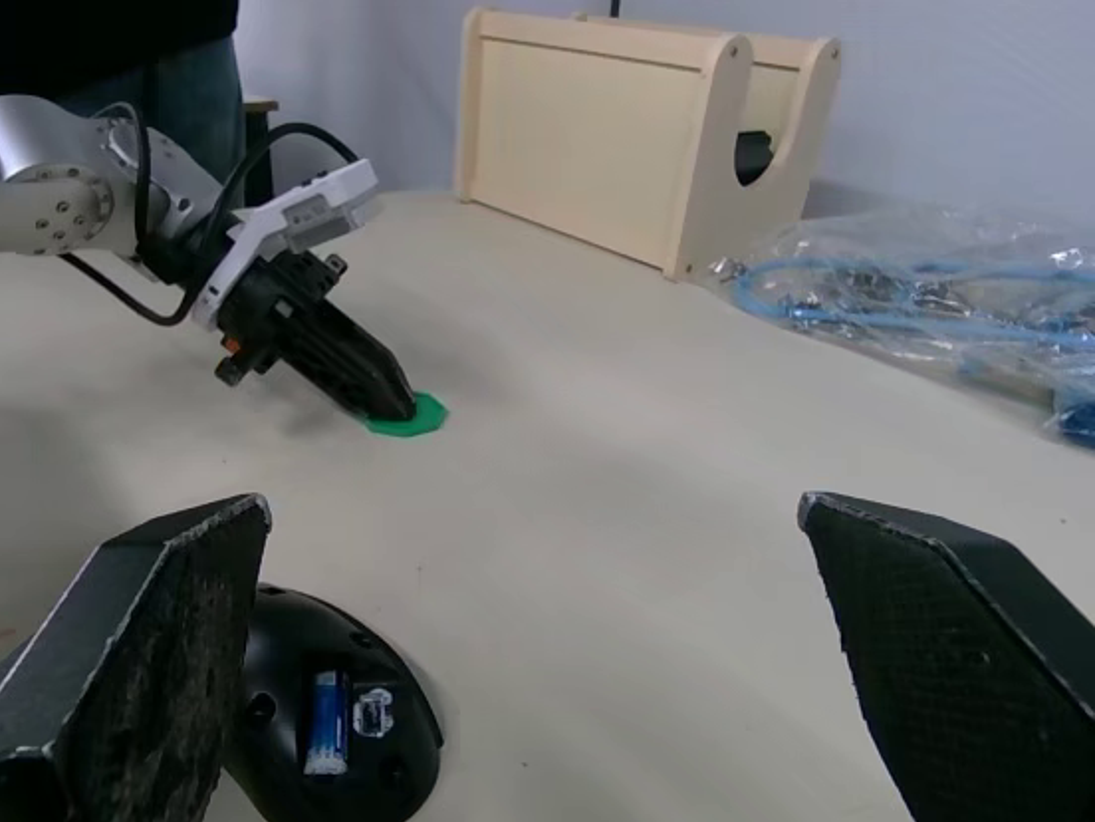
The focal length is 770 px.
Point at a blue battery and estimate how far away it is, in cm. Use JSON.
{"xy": [332, 717], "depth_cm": 22.2}
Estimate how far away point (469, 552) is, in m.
0.322
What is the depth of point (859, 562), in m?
0.087
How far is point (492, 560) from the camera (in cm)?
31.7
